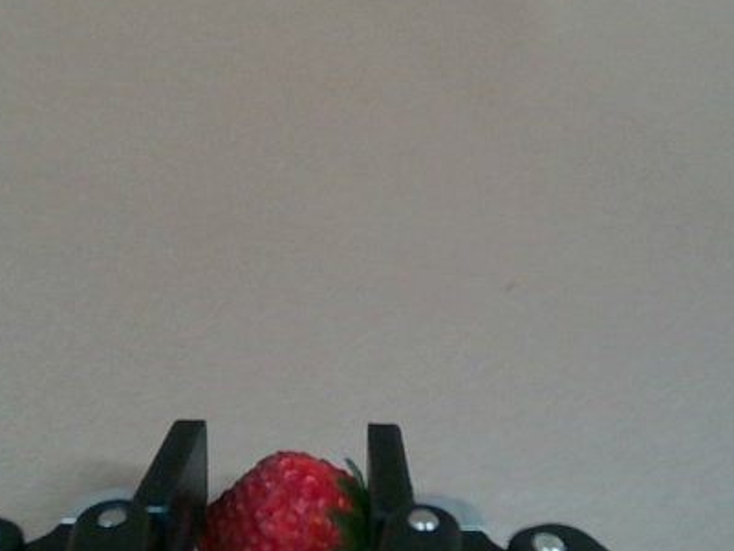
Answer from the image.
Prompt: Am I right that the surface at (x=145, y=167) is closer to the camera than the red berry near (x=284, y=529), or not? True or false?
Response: False.

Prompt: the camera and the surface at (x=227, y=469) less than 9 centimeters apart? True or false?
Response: False.

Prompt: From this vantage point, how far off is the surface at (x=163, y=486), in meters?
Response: ~0.132 meters.

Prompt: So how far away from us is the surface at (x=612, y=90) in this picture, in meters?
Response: ~0.301 meters.

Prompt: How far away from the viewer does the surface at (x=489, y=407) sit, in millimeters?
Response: ~214 millimeters.

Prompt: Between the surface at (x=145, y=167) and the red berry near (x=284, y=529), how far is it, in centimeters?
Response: ~12.4 centimeters.

